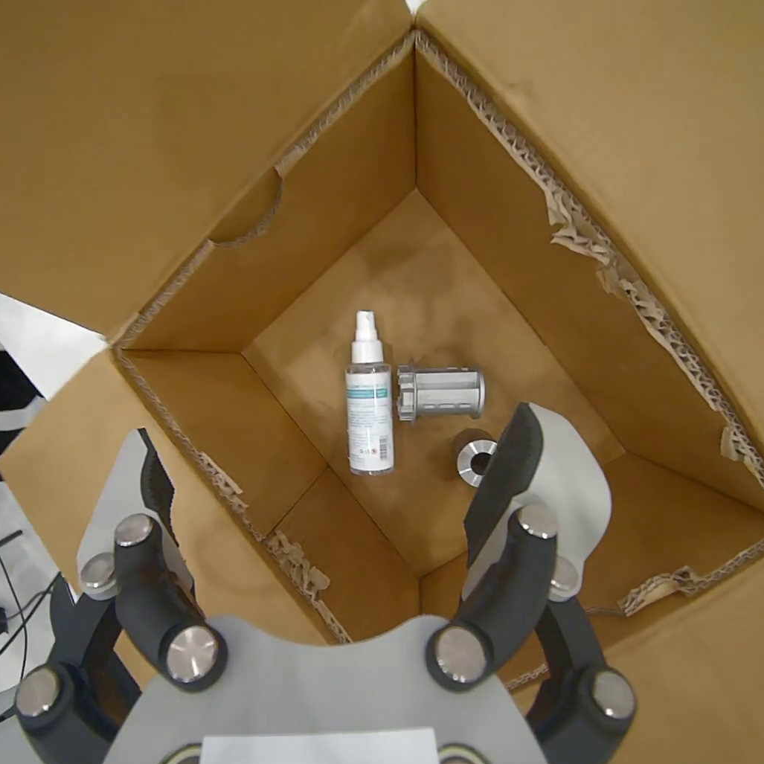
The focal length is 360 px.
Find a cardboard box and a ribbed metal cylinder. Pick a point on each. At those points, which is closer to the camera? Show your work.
Cardboard box: pixel (549, 187), depth ≈ 15.6 cm
Ribbed metal cylinder: pixel (441, 390), depth ≈ 28.2 cm
Comparison: 15.6 < 28.2
Answer: cardboard box
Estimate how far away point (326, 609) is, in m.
0.214
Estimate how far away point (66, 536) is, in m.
0.222
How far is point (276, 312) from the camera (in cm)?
33.4
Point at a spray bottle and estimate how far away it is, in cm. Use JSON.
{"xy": [369, 405], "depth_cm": 29.8}
